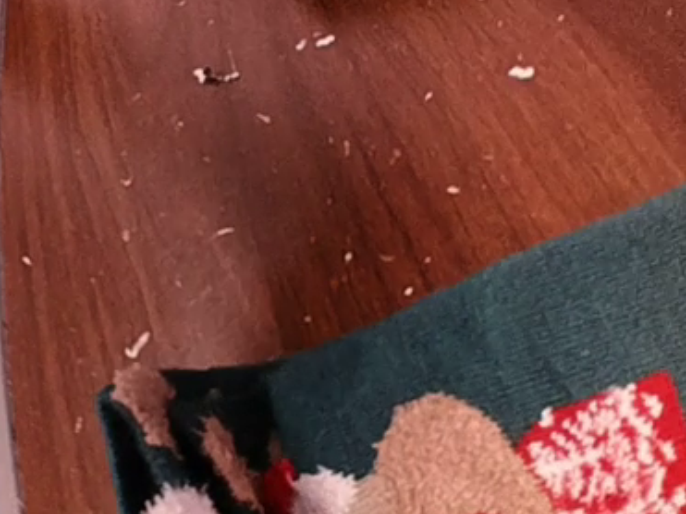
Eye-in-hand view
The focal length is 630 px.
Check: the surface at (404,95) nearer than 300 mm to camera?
Yes
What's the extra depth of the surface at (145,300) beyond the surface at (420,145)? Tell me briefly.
It's 21 mm deeper.
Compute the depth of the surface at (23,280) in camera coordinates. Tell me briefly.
The surface at (23,280) sits about 172 mm away.
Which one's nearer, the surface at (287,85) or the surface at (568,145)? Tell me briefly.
The surface at (568,145) is nearer.
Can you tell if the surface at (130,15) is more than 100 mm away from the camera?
Yes
